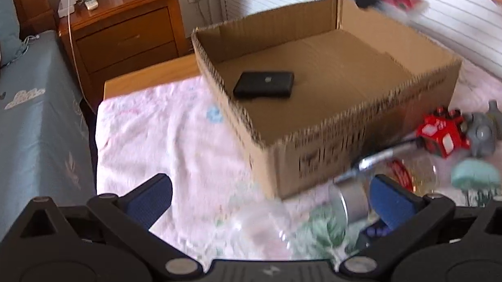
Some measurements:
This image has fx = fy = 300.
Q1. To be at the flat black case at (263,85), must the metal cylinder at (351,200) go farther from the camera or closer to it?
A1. Farther

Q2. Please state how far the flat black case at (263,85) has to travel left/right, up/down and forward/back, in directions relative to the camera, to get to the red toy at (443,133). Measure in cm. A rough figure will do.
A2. 18 cm right / 5 cm down / 10 cm back

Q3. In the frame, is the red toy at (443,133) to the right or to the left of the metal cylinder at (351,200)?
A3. Right

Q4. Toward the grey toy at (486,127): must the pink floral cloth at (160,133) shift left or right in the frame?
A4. Right

